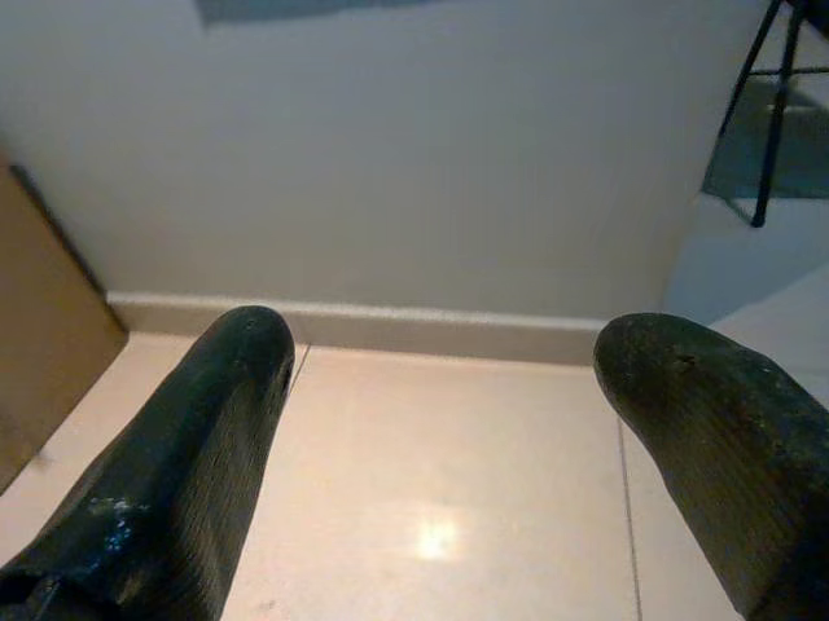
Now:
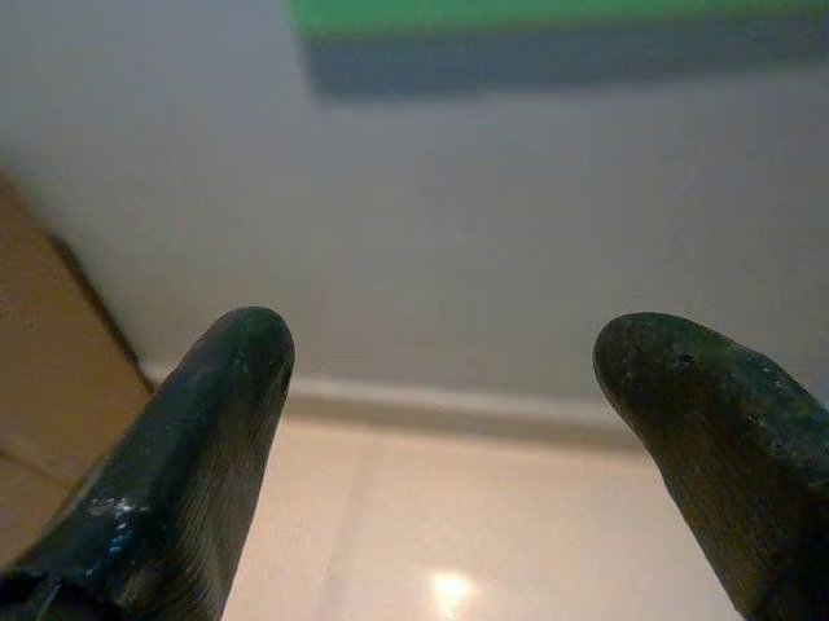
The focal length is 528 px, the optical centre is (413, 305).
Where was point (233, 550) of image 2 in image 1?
on the gripper
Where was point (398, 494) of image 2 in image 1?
[308, 389]
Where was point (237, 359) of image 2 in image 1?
on the gripper
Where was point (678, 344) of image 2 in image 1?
on the gripper
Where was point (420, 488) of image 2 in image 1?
[328, 384]
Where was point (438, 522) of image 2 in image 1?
[340, 410]
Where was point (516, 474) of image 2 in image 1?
[413, 373]
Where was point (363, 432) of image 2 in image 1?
hidden
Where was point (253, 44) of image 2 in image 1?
out of view
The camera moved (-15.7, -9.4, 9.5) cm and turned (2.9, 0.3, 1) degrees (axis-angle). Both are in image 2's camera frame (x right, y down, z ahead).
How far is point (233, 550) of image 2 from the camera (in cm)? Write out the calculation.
In image 1: it moves with the camera, so can't triangulate
Depth ≈ 7.5 cm
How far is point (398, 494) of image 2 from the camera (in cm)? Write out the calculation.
In image 1: (308, 389)
Lens distortion: small
Corrected for the turn = (308, 389) rotated by (-2.9, -0.3, -1) degrees = (306, 419)
Shift in x = 306 - 398 = -92 px
Pixels from centre = 306 - 413 = -107 px
Depth = (focal length · move right - pixels from centre · move ahead) / shift = (528 · (-15.7) - (-107) · 9.5) / (-92) = (-8289.6 - (-1016.5)) / (-92) = -7273.1 / (-92) = 79.1 cm
